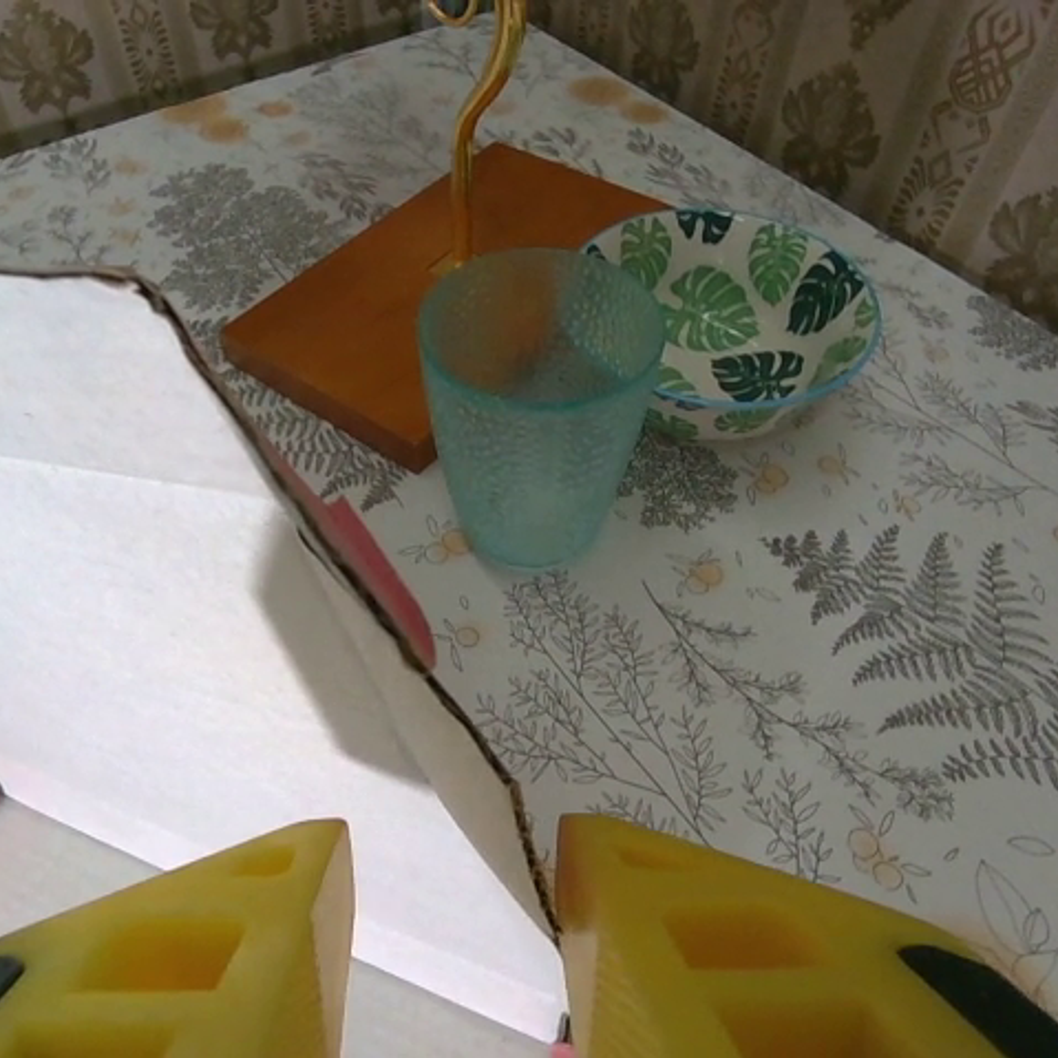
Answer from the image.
open gripper how much for the teal cup at pixel 537,341? Report lengths in inches. Tell me briefly. Close to 2.6 inches.
For this photo, is the leaf-patterned bowl at pixel 769,310 or the teal cup at pixel 537,341 closer to the camera? Tell me briefly. Should be the teal cup.
Need the teal cup at pixel 537,341's length. Report lengths in inches. Answer in a sentence. I'd guess 4.4 inches.
